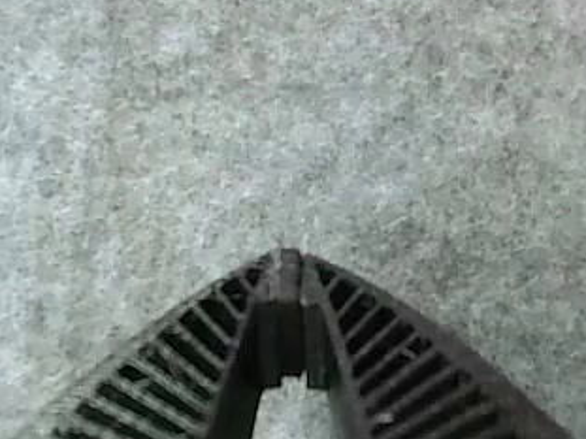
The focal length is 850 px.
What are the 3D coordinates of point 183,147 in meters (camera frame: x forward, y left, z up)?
(0.142, 0.018, 0.012)

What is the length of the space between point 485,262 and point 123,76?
0.067 meters

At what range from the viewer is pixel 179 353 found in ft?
0.357

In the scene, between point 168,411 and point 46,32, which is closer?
point 168,411

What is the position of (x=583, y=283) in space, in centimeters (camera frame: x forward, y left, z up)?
(13.1, -4.4, -1.0)

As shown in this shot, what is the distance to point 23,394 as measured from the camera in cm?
14.6

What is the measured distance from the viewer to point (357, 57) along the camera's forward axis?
0.137 metres

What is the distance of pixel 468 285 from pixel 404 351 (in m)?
0.036

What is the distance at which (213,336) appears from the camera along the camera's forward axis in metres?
0.111

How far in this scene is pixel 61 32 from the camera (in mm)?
146

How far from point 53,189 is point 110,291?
2.0 cm

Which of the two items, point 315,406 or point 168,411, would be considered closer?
point 168,411

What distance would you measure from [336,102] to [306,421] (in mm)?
51

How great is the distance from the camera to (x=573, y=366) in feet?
0.430

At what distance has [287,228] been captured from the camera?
13.9 centimetres

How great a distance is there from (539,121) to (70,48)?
79 millimetres

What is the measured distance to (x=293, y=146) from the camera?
0.139 meters

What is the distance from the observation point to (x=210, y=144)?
0.141 m

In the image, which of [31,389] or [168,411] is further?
[31,389]

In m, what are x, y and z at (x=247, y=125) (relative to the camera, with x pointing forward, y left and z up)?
(0.140, 0.007, 0.015)

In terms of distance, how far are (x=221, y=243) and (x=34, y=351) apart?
3.5 centimetres
